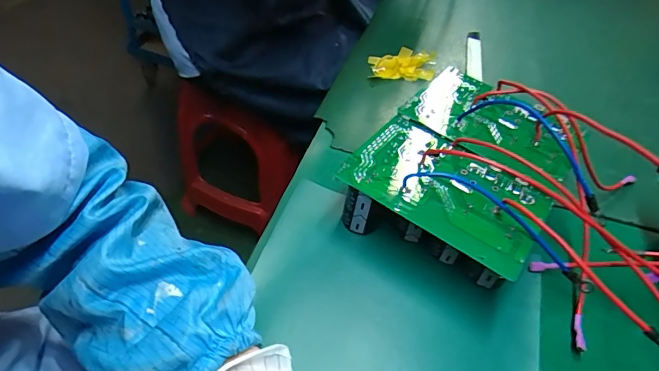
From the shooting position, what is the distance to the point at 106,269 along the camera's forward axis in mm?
273

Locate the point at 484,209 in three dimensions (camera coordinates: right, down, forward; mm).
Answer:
(125, 20, 353)

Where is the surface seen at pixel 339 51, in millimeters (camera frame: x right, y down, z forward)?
(18, -251, 812)

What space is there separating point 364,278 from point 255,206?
30.98 inches

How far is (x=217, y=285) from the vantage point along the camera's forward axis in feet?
0.968

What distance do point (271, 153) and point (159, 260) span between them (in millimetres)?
693

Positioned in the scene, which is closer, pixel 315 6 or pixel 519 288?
pixel 519 288

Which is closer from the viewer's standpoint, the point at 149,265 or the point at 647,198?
the point at 149,265

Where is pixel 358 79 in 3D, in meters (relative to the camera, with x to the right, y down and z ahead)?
(0.036, -0.132, 0.542)

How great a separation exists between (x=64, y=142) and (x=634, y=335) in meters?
0.454

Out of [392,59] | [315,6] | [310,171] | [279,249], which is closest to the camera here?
[279,249]

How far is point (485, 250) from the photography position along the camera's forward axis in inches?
12.63

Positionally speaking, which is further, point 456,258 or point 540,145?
point 540,145

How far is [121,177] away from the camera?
0.340m

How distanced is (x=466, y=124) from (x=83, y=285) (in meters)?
0.348

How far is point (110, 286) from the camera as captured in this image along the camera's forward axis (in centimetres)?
27.9

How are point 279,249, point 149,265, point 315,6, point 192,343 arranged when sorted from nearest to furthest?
point 192,343, point 149,265, point 279,249, point 315,6

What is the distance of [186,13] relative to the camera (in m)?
0.779

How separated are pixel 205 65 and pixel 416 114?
50.7cm

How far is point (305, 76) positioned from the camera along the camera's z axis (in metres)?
0.802

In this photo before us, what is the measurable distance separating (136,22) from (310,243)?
1465 millimetres

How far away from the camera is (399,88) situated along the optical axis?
0.552m

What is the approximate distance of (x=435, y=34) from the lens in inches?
26.41
